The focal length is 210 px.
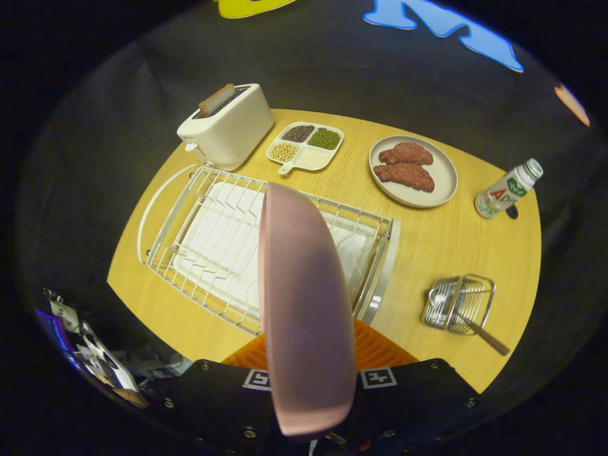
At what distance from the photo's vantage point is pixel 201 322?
0.336 metres

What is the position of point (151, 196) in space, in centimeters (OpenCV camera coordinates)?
(-47.6, -11.6, 51.1)

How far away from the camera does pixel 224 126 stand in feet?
1.164

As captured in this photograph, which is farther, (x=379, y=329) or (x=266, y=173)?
(x=266, y=173)

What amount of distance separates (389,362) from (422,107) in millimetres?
589

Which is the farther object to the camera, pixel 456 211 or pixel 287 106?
pixel 287 106

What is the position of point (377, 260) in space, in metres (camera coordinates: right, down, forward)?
(0.124, 0.063, 0.332)

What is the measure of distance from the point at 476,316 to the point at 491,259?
5.56 inches

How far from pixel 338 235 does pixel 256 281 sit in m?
0.176

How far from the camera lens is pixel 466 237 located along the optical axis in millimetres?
326

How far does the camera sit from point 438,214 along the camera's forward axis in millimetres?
357

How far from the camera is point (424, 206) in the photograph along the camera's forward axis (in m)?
0.346

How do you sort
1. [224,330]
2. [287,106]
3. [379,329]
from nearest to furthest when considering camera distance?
[379,329] < [224,330] < [287,106]

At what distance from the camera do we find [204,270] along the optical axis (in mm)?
376

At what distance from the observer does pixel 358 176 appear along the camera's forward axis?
1.365 ft

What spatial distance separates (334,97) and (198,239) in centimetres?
54.2

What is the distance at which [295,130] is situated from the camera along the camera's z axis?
1.609ft

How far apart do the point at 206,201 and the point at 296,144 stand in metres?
0.259

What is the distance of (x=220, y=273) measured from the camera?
0.371 meters

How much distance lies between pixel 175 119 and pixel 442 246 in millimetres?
920

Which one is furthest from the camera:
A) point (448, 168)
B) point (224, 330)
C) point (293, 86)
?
point (293, 86)

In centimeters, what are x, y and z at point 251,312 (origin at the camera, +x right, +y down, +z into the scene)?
(-9.6, 16.8, 32.9)

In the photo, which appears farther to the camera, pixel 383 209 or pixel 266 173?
pixel 266 173
